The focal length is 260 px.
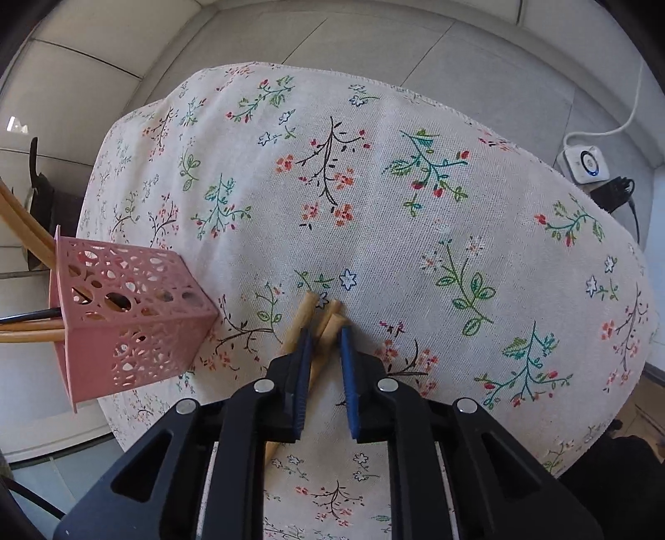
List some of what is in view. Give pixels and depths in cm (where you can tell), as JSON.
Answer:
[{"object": "loose wooden chopsticks", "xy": [328, 327], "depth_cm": 12.3}, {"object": "pink holder", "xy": [124, 324], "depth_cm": 8.9}, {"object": "tiled floor", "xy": [374, 37]}]

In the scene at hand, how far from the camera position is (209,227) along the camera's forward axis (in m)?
0.156

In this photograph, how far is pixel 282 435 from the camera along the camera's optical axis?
0.206ft

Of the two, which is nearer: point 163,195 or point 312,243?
point 312,243

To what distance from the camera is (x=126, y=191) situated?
0.200 m

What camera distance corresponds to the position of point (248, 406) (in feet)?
0.217

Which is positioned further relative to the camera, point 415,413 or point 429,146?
point 429,146

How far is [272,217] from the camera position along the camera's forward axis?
0.449 feet

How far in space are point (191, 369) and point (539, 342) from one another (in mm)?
225

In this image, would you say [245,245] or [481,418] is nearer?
[481,418]

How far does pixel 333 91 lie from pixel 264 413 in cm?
16.1

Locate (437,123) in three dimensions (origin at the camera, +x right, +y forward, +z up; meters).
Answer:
(0.054, 0.103, 0.075)

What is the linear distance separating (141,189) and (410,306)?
0.258 m

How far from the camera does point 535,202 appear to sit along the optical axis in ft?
0.287

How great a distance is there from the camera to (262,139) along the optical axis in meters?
0.141

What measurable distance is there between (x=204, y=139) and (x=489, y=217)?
194 mm

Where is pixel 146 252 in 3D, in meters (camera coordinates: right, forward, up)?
(-0.125, 0.143, 0.015)

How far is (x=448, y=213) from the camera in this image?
0.104 meters
